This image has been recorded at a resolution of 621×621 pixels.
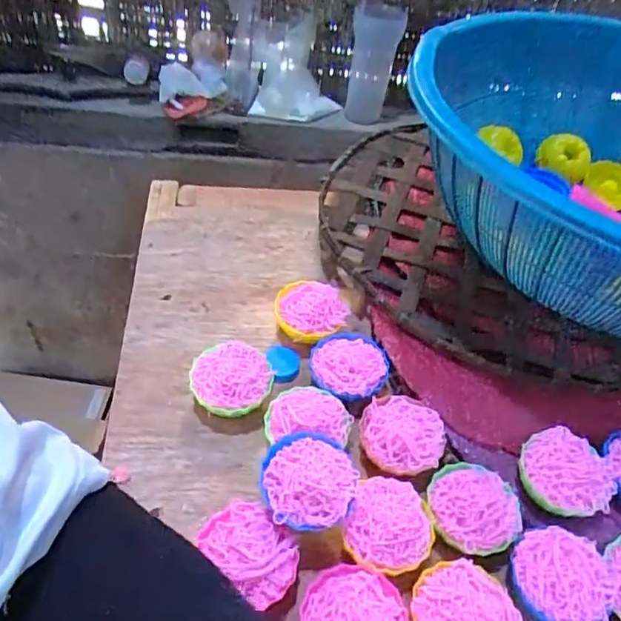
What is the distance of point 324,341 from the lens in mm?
458

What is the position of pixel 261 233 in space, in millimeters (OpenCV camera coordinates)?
(-49, -77, 571)

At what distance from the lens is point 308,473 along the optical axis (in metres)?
0.346

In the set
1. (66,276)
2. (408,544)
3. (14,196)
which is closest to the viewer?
(408,544)

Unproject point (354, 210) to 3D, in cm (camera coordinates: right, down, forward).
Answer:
(4.4, -9.8, 56.0)

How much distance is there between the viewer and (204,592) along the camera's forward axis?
27.2cm

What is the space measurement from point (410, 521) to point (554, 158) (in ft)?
1.360

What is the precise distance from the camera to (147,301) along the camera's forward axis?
495mm

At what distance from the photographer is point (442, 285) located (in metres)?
0.502

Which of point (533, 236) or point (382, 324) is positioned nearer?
point (533, 236)

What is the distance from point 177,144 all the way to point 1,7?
308 millimetres

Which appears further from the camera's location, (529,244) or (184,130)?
(184,130)

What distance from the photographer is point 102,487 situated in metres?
0.291

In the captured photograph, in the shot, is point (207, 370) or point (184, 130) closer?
point (207, 370)

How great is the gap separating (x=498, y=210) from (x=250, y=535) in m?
0.272

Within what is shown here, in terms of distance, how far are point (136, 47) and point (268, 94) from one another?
0.684 feet

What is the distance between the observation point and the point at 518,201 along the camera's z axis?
0.372 metres

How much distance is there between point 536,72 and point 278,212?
29.4 cm

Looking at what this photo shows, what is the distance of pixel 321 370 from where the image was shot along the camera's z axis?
0.436 metres

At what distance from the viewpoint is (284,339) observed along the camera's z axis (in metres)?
0.480

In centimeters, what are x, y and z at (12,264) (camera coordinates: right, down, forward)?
(-52.6, -8.0, 99.9)

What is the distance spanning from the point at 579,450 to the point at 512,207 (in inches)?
6.89

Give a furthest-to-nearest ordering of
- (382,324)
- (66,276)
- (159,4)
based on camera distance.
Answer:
(66,276), (159,4), (382,324)
